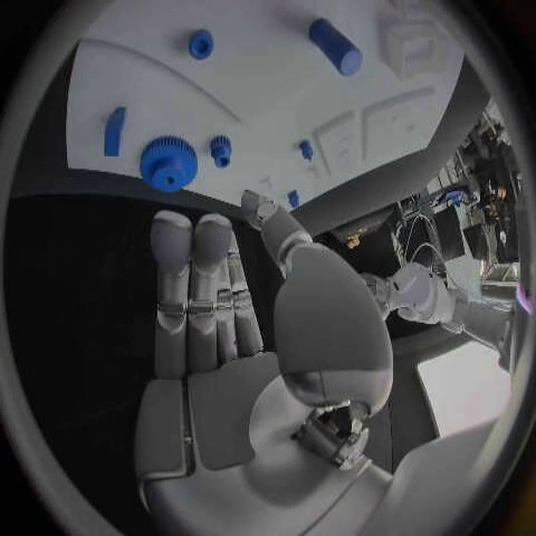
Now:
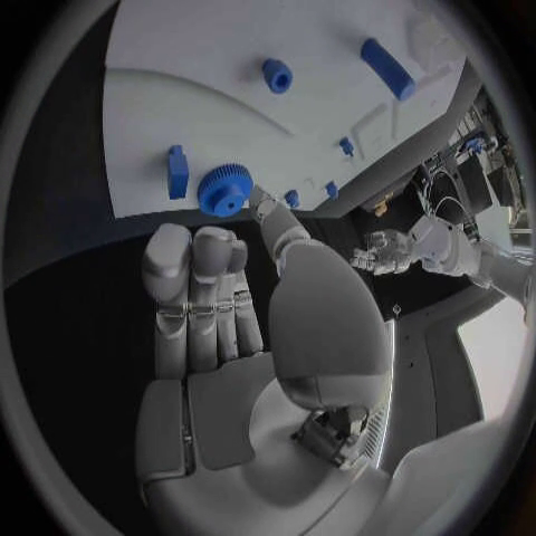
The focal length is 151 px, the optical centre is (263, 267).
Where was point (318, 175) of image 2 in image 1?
[277, 178]
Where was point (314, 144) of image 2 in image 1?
[268, 138]
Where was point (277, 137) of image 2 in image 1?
[224, 120]
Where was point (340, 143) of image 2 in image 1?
[299, 145]
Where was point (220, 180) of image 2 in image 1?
[162, 151]
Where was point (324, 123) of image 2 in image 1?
[278, 115]
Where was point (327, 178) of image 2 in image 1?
[289, 185]
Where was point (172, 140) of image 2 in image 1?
[119, 101]
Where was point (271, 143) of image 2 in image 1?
[218, 125]
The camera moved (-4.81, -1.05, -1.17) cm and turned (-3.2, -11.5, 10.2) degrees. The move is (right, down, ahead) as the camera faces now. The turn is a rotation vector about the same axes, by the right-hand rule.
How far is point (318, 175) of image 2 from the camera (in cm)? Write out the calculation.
In image 1: (277, 178)
Lens distortion: too large to triangulate
Estimated depth ≈ 22.5 cm
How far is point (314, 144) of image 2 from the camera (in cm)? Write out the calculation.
In image 1: (268, 138)
Lens distortion: too large to triangulate
Estimated depth ≈ 15.2 cm
